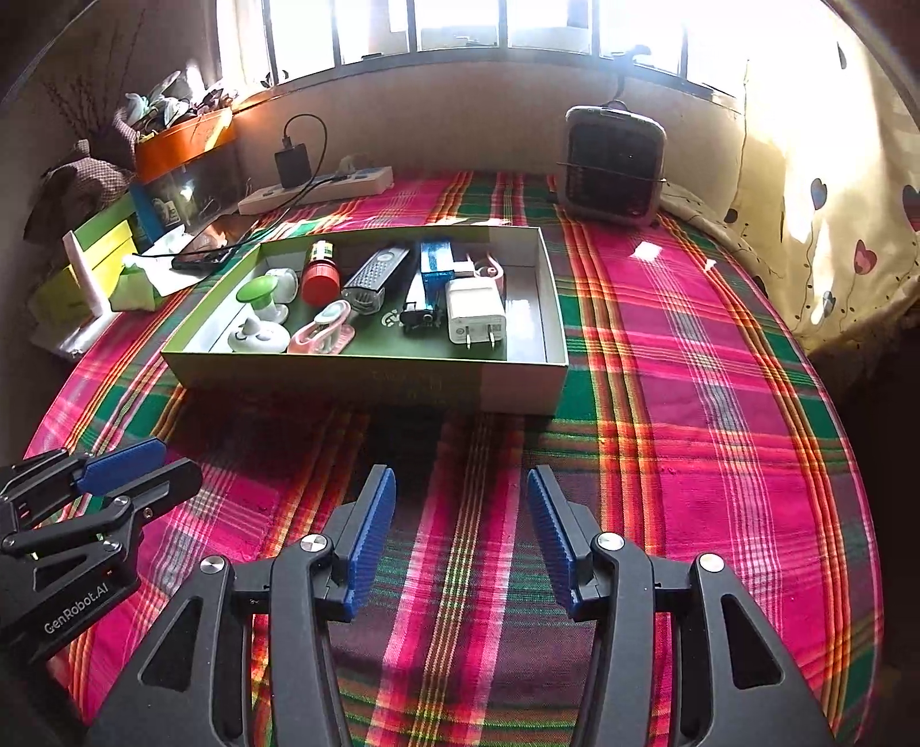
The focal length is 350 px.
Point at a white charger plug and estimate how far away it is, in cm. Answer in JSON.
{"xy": [476, 311], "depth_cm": 19.7}
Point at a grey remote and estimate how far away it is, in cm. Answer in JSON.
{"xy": [374, 279], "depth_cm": 22.2}
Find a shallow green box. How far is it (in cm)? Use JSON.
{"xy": [368, 380], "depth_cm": 16.5}
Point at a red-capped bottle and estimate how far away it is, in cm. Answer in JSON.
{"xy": [319, 276], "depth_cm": 22.1}
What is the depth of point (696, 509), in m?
0.131
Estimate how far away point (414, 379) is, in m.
0.162
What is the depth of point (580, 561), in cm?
7.0
